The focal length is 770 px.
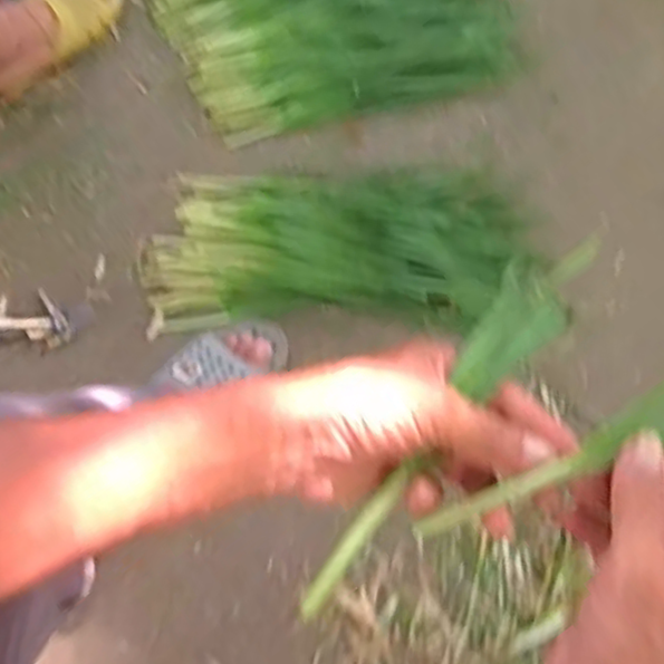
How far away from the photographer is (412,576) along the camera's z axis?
86.8cm

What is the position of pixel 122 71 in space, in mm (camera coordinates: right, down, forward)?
(-288, -357, 1029)

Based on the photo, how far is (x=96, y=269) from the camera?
0.96 metres

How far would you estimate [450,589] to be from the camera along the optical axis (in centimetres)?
86.8

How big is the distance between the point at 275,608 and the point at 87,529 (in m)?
0.54

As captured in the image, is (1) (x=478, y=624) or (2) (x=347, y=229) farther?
(2) (x=347, y=229)

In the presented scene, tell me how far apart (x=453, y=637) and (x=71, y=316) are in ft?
1.87

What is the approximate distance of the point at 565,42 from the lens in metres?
1.09

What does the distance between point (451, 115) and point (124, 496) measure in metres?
0.82

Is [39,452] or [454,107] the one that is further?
[454,107]

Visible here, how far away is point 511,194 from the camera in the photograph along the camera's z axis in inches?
39.88

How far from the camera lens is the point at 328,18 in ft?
3.45

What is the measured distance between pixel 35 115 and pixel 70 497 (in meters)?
0.81

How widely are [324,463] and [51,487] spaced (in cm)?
12.2

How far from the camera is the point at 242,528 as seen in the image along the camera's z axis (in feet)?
2.85

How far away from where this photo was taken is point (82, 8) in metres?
1.02

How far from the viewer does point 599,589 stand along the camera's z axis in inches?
13.01

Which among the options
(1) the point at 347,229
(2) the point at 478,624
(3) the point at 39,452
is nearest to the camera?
(3) the point at 39,452

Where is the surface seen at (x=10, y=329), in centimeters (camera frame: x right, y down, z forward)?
(-38.0, -0.5, 92.0)

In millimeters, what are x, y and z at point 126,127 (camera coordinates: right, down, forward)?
(-277, -276, 1018)

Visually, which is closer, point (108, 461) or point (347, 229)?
point (108, 461)

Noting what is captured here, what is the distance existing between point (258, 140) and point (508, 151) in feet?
1.13

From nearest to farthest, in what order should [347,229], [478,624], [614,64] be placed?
[478,624] < [347,229] < [614,64]
